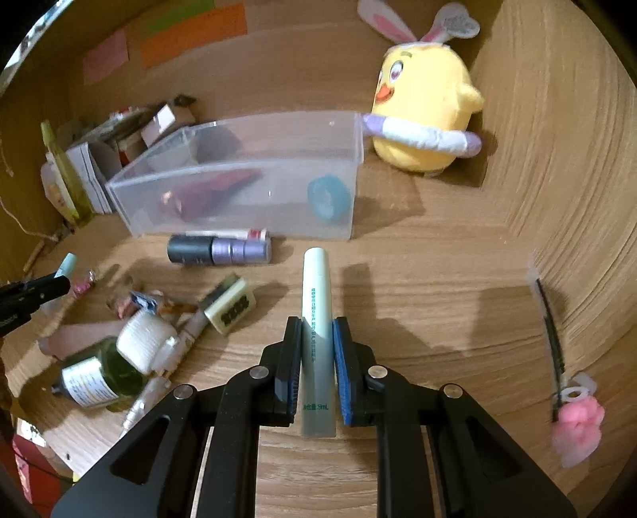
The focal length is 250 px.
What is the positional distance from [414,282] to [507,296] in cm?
8.5

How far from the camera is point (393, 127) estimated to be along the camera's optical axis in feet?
0.69

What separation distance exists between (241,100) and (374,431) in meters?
0.45

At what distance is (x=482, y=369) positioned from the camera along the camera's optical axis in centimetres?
11.9

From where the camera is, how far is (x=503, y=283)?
0.528 feet

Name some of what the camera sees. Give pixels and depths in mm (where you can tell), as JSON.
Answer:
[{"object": "purple bottle", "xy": [223, 250], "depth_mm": 182}, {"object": "clear bin", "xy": [247, 179]}, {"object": "wooden tabletop", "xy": [438, 279], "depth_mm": 172}, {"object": "pale green tube", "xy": [316, 302], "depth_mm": 119}, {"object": "plush chick", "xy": [421, 107], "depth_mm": 199}]

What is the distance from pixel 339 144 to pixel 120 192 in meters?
0.27

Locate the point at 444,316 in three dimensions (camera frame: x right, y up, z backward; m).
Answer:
(0.089, -0.036, -0.149)

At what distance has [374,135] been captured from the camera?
23.8 cm

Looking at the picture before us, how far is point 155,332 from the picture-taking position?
0.382 feet

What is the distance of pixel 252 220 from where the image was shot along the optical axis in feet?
0.67

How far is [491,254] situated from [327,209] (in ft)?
0.51

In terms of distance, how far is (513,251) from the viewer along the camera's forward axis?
0.18 m

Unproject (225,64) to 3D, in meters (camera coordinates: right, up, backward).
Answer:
(-0.144, 0.323, -0.282)

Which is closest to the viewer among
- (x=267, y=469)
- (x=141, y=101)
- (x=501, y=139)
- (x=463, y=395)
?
(x=463, y=395)

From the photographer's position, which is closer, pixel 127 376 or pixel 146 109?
pixel 127 376

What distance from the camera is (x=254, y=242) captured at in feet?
0.61

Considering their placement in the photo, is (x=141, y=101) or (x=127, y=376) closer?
(x=127, y=376)
